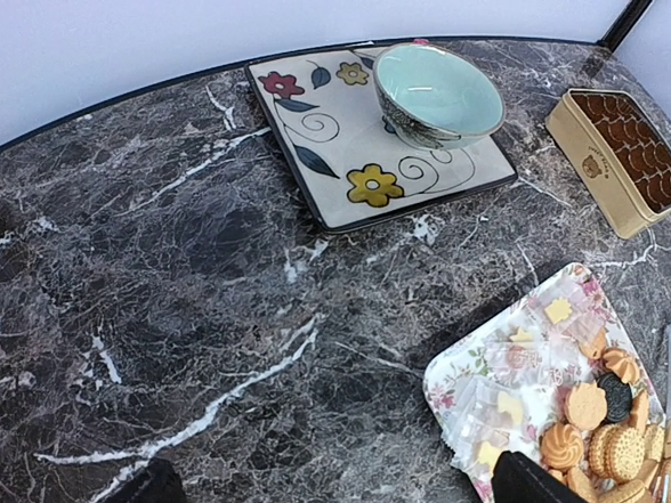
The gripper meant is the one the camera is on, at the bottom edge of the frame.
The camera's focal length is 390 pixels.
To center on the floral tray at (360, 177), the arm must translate right.
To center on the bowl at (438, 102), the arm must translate right.
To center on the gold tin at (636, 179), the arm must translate right.
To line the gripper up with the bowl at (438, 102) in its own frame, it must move 10 centimeters up.
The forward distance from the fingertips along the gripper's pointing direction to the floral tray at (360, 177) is 26 centimeters.
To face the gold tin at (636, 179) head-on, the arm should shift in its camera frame up.
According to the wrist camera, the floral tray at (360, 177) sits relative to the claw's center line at 3 centimeters up.
